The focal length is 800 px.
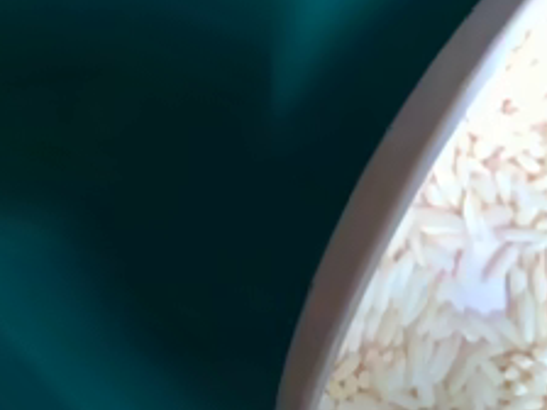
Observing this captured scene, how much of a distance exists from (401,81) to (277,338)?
1.96 inches

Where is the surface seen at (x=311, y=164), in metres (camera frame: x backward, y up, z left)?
(-0.129, 0.006, -0.006)

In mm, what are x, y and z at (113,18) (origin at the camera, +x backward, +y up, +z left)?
(-117, 27, 23)

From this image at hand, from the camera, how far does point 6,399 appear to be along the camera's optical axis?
0.438 ft

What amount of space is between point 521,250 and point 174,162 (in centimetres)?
5.4

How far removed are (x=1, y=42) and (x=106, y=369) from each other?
59 mm

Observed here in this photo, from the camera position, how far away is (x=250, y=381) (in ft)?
0.471

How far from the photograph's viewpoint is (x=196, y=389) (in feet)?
0.471

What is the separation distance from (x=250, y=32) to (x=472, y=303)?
0.051 m

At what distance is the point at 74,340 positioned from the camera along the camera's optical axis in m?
0.137

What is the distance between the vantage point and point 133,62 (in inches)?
4.72

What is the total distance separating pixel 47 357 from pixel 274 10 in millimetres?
71

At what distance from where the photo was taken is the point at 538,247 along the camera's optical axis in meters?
0.114

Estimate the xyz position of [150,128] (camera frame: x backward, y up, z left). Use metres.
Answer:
(-0.124, 0.012, 0.019)

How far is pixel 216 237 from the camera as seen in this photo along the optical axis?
0.435 feet

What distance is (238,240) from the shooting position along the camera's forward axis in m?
0.133

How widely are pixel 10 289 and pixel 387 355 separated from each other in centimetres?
6.5

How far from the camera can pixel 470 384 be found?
0.379 feet
